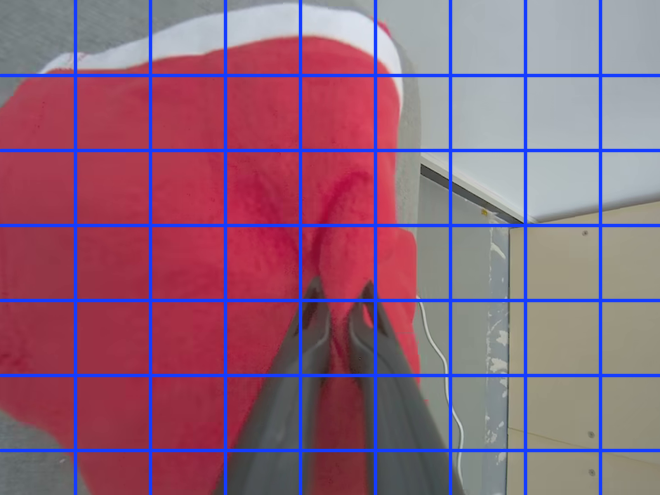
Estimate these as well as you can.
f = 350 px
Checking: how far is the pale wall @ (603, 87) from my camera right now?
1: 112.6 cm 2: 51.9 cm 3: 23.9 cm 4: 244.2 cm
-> 2
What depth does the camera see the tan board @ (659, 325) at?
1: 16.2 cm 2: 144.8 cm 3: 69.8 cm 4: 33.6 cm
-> 3
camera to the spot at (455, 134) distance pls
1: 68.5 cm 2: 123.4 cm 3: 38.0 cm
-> 1
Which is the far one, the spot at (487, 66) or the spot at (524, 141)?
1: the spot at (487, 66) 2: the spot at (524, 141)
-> 2
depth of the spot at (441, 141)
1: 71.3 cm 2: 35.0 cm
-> 1
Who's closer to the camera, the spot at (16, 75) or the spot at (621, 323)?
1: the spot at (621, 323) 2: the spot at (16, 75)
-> 2
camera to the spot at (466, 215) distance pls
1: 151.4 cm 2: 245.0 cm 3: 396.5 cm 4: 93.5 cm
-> 4
